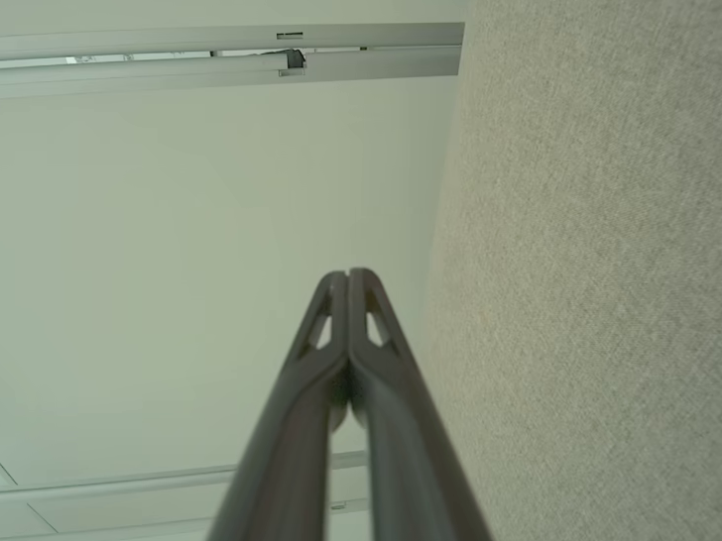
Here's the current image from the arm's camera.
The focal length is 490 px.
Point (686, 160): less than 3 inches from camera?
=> no
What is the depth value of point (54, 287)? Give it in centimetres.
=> 84.1 centimetres
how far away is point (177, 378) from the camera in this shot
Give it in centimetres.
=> 102.4 centimetres
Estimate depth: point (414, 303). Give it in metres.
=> 0.974 metres
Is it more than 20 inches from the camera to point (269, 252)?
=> yes
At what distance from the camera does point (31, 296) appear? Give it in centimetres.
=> 84.4 centimetres
